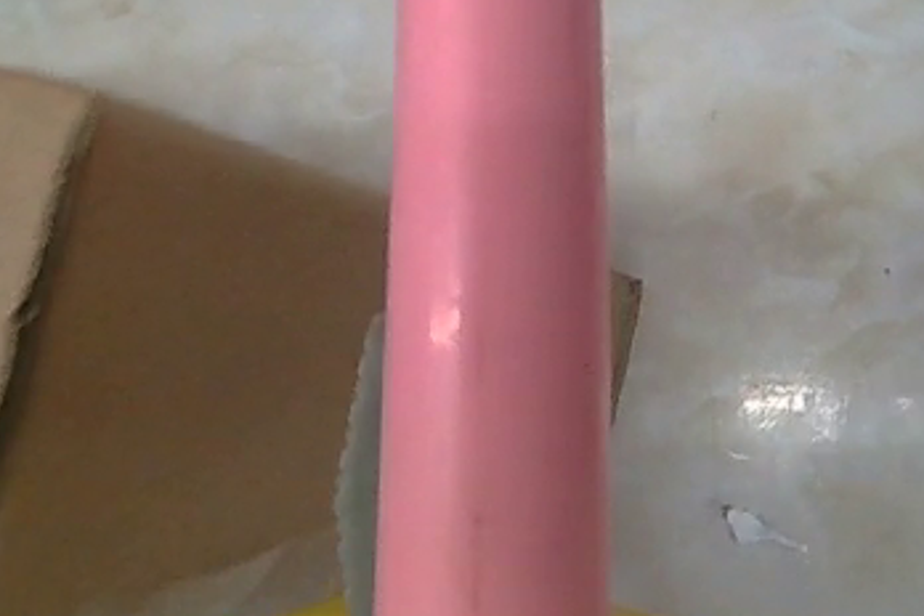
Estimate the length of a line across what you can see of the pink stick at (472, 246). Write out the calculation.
Physical size ≈ 1.2 cm
Edge pixels: (391, 246), (604, 246)
Size in pixels = 604 - 391 = 213 px
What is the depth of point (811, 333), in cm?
21.5
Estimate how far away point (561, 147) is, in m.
0.057
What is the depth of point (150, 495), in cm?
9.8
